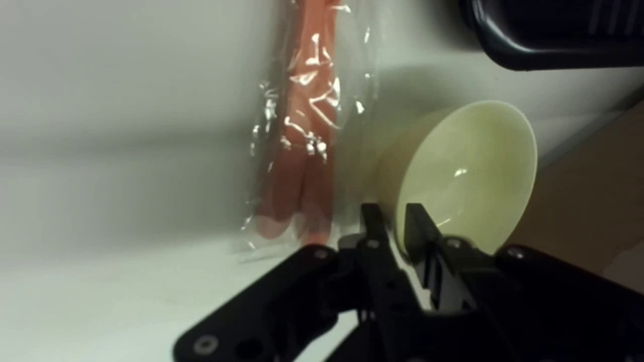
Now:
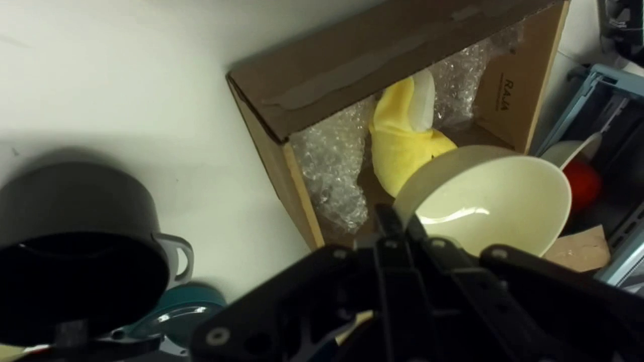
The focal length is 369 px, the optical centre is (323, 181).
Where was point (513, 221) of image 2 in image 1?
moved
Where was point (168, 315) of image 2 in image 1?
out of view
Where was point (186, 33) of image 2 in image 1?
hidden
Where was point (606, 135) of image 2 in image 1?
out of view
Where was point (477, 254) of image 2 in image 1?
moved
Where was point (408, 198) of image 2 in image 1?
moved
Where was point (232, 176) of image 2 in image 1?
out of view
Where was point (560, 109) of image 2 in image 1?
out of view
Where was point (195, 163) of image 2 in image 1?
out of view
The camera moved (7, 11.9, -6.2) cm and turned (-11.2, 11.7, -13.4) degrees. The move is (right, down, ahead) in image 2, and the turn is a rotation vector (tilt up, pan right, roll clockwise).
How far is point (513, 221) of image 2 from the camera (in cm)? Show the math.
Same point in image 1: it moved, so can't triangulate
Depth ~ 19.0 cm
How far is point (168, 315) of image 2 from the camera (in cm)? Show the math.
Same point in image 1: out of view, so can't triangulate
Depth ~ 38.0 cm
